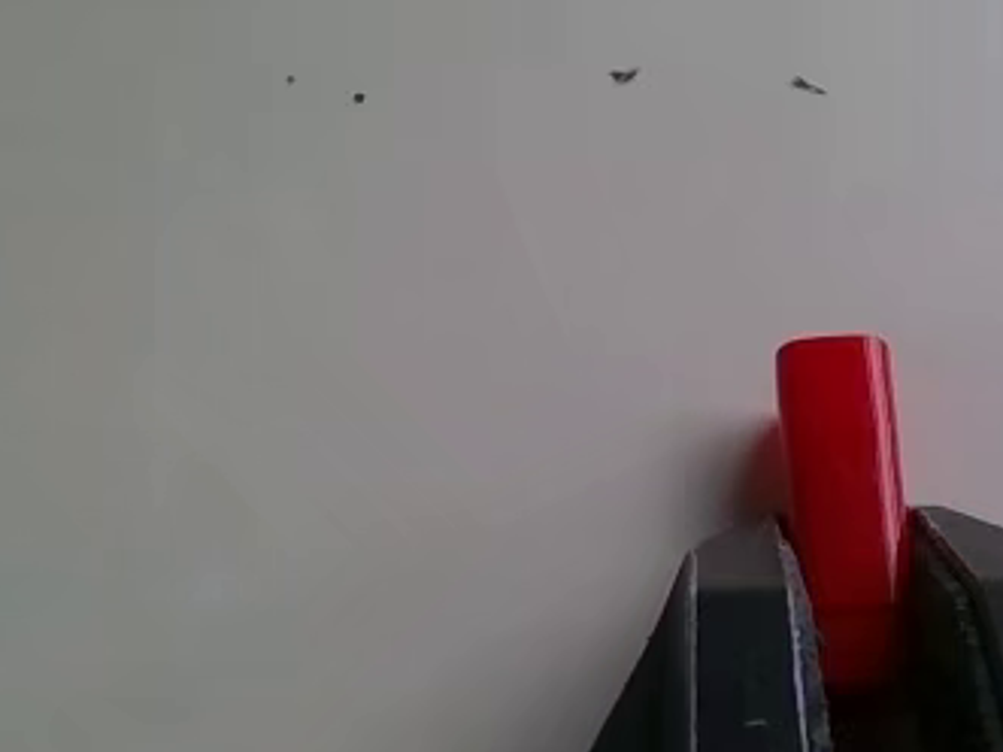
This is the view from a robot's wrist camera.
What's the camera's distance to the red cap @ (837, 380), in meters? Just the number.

0.099

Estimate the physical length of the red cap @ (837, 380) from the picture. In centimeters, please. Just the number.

2.9

